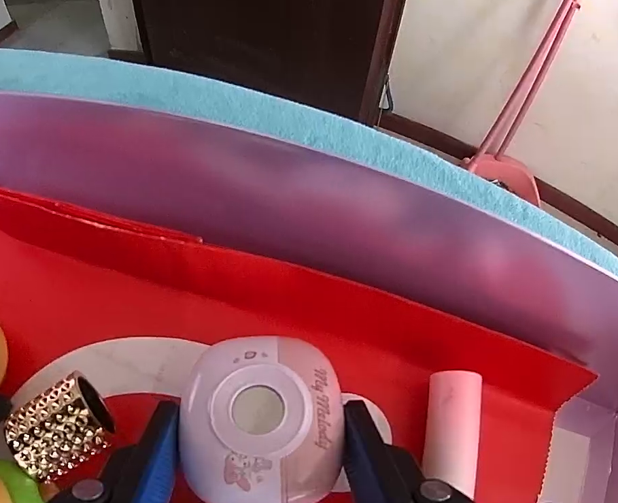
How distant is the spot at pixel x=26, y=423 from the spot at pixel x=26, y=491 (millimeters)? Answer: Just about 20mm.
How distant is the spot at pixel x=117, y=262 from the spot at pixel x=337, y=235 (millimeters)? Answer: The distance is about 79mm.
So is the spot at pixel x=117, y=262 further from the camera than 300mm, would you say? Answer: no
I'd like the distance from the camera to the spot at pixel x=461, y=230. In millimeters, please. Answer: 94mm, roughly.
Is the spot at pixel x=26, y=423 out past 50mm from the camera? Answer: yes
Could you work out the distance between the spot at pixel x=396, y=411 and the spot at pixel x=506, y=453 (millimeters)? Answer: ~44mm
